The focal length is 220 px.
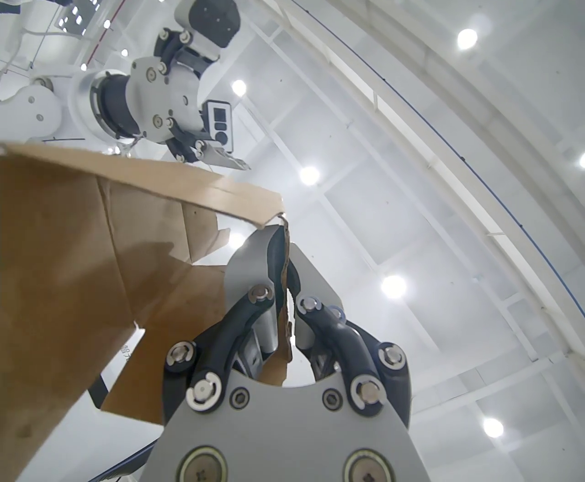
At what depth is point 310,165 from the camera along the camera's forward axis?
7.780 meters

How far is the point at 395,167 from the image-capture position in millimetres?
6600

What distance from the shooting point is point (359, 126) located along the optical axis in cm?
676.2

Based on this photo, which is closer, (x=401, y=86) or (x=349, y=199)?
(x=401, y=86)

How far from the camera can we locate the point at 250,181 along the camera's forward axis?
862.5 centimetres

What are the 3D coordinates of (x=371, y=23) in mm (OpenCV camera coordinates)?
(2216, -5739, 5169)

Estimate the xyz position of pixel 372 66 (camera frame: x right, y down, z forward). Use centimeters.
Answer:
(231.1, -477.2, 550.9)

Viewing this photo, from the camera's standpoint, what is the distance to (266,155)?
827.1 cm

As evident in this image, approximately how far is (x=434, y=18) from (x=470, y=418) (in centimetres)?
1144.3

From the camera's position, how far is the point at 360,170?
23.459 ft

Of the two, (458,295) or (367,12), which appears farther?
(458,295)

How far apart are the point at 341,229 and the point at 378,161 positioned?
2.456 metres

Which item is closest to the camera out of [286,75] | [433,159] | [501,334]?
[433,159]

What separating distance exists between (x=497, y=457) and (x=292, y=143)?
39.641ft

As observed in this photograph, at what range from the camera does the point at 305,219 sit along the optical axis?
811.8 centimetres

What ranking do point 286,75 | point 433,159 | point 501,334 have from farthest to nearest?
point 286,75 → point 501,334 → point 433,159

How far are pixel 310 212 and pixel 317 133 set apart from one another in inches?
107.61

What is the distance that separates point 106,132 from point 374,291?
8.172m

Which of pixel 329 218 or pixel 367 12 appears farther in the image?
pixel 329 218

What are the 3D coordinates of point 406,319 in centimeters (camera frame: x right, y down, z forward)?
(401.3, 240.1, 713.4)

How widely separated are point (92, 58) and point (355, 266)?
571.62 inches

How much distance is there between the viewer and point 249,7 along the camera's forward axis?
7011 millimetres

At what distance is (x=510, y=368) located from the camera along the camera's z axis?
18.496 feet
